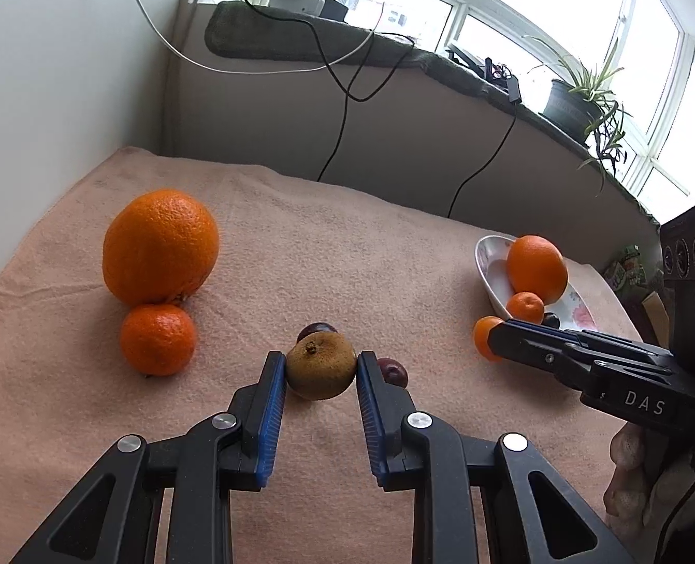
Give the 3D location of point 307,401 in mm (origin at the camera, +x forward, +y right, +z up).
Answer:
(162, -21, -65)

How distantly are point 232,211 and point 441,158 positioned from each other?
1.190 ft

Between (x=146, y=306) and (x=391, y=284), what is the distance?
18.4 cm

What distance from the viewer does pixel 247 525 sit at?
104 millimetres

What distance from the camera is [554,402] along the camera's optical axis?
215 millimetres

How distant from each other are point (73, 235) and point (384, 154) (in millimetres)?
426

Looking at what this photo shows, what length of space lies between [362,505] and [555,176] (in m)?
0.66

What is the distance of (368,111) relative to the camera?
1.365 feet

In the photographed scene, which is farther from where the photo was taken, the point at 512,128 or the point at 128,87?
the point at 512,128

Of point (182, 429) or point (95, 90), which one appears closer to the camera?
point (182, 429)

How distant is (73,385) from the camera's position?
0.369 ft

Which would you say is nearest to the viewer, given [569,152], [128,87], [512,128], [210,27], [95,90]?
[95,90]

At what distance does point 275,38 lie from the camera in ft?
1.08

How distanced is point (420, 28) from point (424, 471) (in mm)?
1378

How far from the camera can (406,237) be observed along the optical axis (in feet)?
1.05

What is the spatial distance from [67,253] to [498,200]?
63.6cm

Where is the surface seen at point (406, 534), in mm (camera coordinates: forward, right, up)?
(120, 32, -125)

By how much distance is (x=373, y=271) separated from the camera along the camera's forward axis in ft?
0.85

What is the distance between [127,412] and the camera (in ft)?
0.39

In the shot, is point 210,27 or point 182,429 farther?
point 210,27

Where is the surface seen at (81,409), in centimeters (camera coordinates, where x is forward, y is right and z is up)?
(10.7, -13.1, -6.5)

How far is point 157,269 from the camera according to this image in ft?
0.45

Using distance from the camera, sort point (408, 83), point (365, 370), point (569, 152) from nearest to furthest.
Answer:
point (365, 370) → point (408, 83) → point (569, 152)
